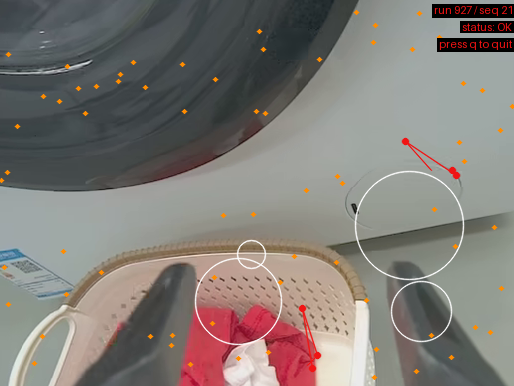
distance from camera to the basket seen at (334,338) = 0.475m
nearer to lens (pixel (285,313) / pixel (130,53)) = pixel (130,53)
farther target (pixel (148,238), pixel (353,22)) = pixel (148,238)
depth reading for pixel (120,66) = 0.355m
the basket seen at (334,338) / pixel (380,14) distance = 0.295m
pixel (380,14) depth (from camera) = 0.341m
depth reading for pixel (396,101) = 0.392m
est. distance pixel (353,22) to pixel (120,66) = 0.158m
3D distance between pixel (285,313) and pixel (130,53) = 0.275m
